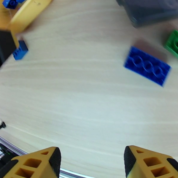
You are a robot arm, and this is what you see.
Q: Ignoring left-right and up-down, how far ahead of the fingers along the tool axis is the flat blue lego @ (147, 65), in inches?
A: About 3.8 in along the axis.
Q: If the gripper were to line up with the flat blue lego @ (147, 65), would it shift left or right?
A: The answer is right.
